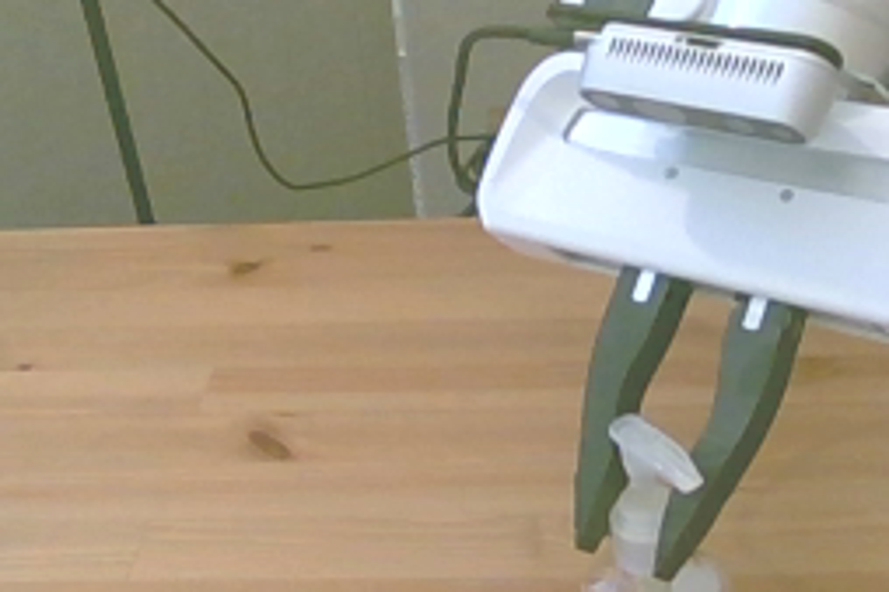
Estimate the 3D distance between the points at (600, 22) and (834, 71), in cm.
9.2
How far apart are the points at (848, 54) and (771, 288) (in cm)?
8.3
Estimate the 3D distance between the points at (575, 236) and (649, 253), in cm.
3.2
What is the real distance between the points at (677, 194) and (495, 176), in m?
0.076
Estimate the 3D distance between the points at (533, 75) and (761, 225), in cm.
11.3
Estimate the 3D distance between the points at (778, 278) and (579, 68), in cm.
11.7
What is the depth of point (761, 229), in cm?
46.9
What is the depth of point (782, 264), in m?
0.462
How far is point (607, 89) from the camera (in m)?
0.513
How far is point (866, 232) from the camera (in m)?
0.452
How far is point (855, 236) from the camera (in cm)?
45.3
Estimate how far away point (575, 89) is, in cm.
52.0
